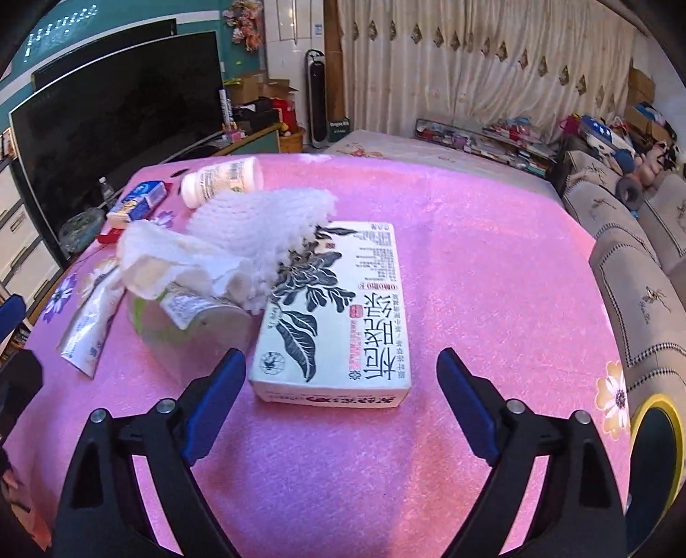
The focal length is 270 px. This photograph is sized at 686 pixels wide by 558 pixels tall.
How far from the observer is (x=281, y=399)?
12.0cm

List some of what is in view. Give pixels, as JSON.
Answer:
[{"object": "sofa", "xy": [637, 241]}, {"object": "yellow-rimmed bin", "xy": [656, 444]}]

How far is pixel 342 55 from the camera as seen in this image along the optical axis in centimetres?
191.7

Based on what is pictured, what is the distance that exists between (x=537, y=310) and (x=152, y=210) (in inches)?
16.53

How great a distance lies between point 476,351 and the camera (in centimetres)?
14.6

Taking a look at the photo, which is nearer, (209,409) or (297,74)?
(209,409)

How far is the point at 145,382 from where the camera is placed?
12.9 cm

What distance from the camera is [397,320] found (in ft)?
0.419

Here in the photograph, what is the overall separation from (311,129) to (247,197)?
2239mm

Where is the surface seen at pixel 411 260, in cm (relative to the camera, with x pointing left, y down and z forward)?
(-5.2, -1.4, 19.8)

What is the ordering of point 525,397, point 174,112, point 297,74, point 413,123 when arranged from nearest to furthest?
point 525,397 → point 174,112 → point 297,74 → point 413,123

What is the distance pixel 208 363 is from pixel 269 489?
7.5cm

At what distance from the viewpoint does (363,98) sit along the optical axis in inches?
86.40

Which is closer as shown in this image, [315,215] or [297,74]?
[315,215]

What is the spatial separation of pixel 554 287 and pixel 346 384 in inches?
7.60

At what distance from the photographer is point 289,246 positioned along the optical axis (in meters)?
0.151

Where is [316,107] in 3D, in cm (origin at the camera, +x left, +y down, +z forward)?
(22.4, -146.2, 191.6)

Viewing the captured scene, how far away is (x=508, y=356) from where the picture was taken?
14.2cm
